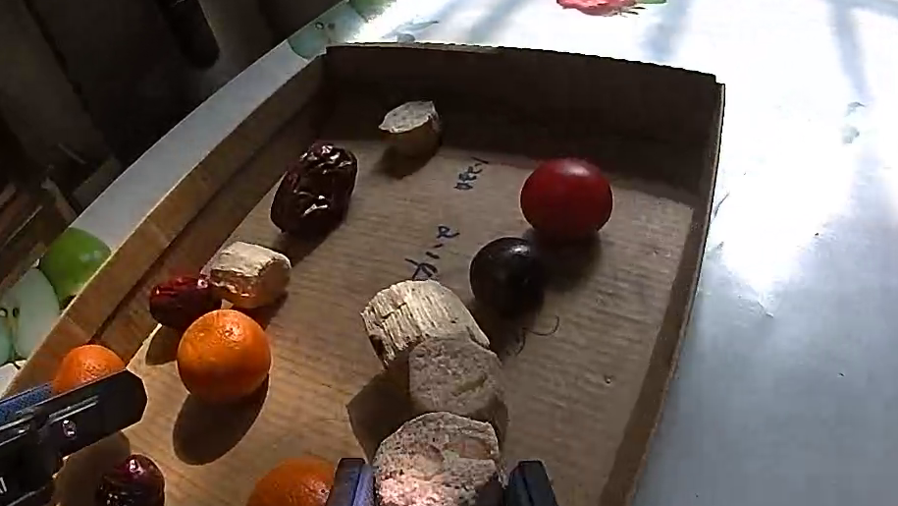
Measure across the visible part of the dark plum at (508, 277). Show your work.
Real size: about 2.6 cm
Opposite edges: (491, 242), (528, 315)
Size in the image = sqrt((528 - 491)^2 + (315 - 242)^2) = 82 px
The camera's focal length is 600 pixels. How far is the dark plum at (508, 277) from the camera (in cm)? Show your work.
Depth = focal length * real size / size in the image = 600 * 2.6 / 82 = 19.0 cm
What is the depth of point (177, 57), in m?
1.694
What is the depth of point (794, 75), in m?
0.255
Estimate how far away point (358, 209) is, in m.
0.248
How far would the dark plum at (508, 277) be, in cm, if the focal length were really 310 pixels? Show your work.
Depth = focal length * real size / size in the image = 310 * 2.6 / 82 = 9.8 cm
